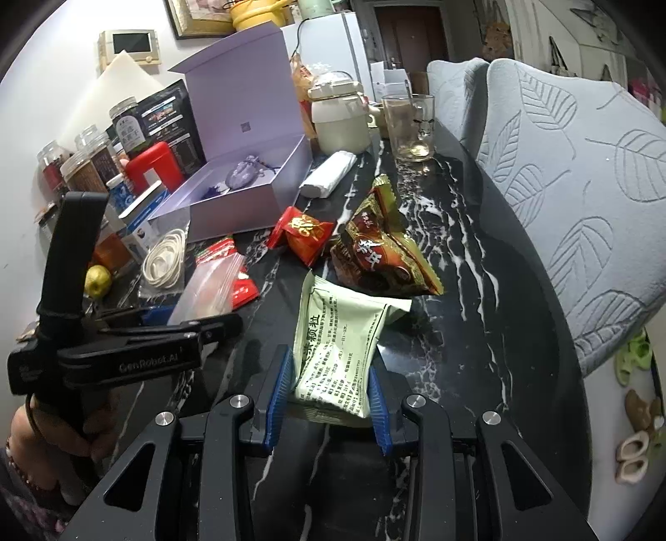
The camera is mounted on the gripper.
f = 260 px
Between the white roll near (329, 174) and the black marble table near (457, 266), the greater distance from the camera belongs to the white roll.
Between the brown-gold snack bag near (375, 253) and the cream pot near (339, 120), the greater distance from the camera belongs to the cream pot.
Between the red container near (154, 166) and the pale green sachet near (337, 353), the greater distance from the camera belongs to the red container.
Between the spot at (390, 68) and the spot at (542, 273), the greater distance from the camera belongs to the spot at (390, 68).
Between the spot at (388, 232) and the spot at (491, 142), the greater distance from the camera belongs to the spot at (491, 142).
